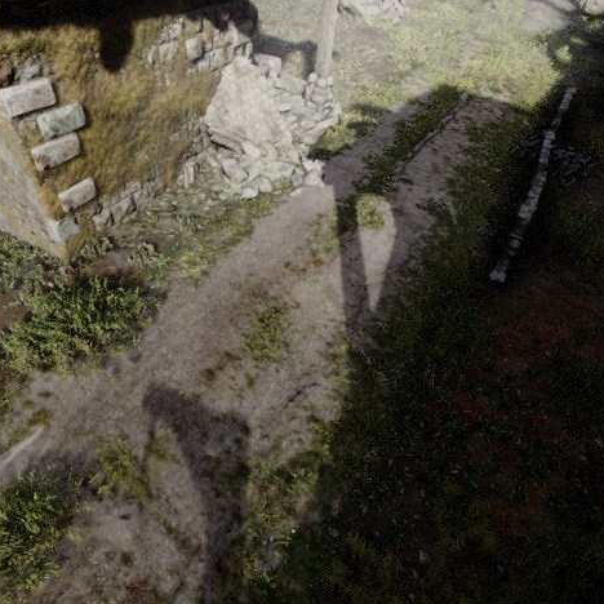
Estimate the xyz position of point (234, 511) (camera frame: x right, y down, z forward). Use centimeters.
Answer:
(-77, 242, 512)

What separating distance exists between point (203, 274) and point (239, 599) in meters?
4.70

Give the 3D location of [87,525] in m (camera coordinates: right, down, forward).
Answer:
(-2.39, 2.48, 5.02)

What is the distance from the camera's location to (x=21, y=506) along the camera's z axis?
5.01m

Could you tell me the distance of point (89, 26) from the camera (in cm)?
599

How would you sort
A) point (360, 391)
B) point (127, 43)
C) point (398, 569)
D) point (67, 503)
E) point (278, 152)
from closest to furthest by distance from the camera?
point (398, 569) → point (67, 503) → point (360, 391) → point (127, 43) → point (278, 152)

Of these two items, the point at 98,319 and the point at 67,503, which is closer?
the point at 67,503

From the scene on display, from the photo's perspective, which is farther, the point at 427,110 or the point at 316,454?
the point at 427,110

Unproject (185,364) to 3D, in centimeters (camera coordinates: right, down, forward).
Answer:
(-171, 89, 632)

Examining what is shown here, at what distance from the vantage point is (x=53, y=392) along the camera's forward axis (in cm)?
599

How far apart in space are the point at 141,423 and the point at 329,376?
264 centimetres

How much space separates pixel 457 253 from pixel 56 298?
7.11m

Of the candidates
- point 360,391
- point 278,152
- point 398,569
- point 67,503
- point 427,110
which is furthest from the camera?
point 427,110

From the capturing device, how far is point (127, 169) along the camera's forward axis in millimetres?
7849

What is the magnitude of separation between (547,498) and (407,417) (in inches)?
77.6

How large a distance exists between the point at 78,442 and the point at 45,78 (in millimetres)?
5010

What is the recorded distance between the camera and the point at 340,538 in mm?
5118

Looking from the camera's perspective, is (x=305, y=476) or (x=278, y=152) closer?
(x=305, y=476)

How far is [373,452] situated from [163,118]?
718 cm

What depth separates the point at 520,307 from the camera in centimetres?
742

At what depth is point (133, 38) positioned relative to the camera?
22.0 ft

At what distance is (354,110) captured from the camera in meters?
11.8

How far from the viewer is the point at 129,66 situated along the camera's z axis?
688cm
